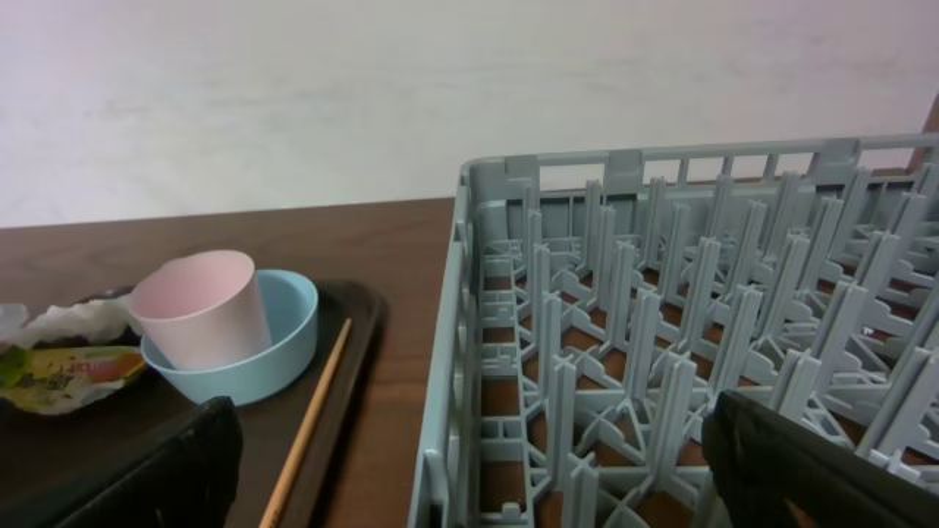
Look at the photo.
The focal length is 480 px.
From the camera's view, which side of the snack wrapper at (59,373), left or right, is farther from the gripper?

Left.

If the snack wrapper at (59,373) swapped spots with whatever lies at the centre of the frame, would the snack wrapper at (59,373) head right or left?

Right.

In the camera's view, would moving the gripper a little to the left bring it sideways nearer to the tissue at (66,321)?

Yes.

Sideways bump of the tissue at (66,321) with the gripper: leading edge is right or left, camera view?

Left.

